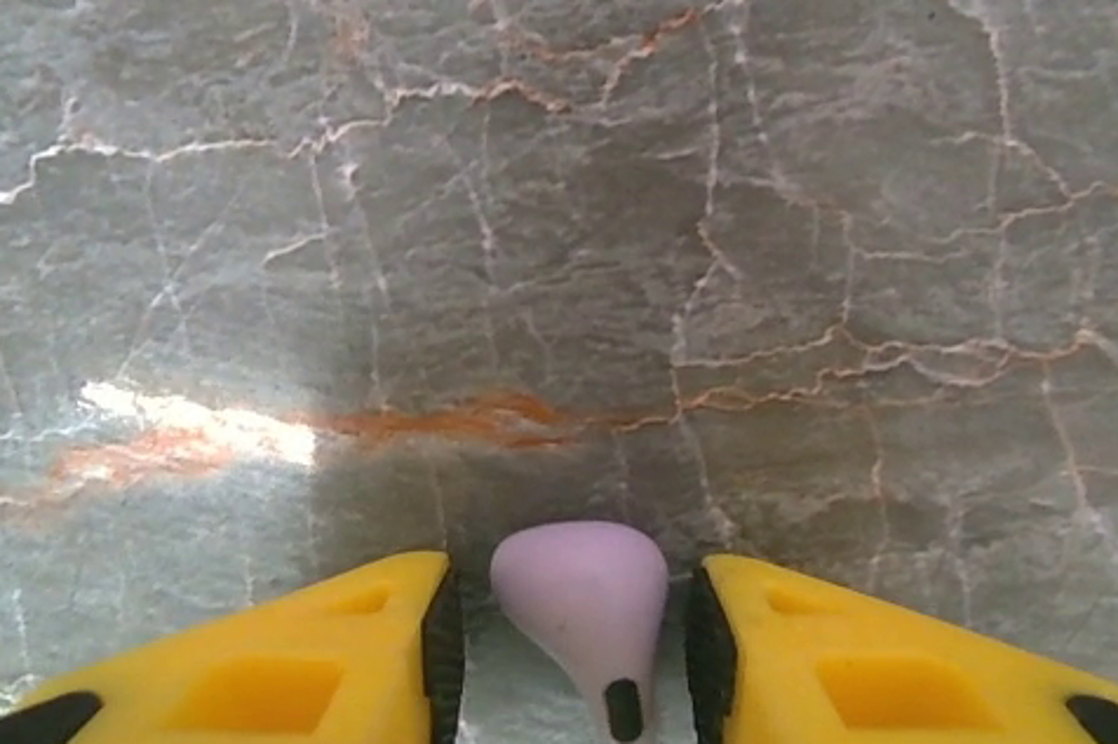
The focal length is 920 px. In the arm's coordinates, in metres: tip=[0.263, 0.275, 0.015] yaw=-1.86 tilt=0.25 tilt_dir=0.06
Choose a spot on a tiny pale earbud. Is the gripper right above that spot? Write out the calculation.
Tiny pale earbud: at (583, 585)
Where the gripper would land: (579, 595)
Offset right in the picture ≈ 0.000 m
Offset up in the picture ≈ 0.005 m
Picture right, in the arm's axes = (cos(yaw), sin(yaw)) = (cos(-1.86), sin(-1.86)) = (-0.285, -0.958)
Picture up, in the arm's axes = (-sin(yaw), cos(yaw)) = (0.958, -0.285)
Move = offset right · picture right + offset up · picture up = 0.000 · (-0.285, -0.958) + 0.005 · (0.958, -0.285) = (0.005, -0.001) m
New position = tip + move = (0.263, 0.275) + (0.005, -0.001) = (0.268, 0.274) m
Distance to move = √(0.005² + (-0.001)²) = 0.005 m
Lined up (within 0.02 m)? 0.005 < 0.02, so yes
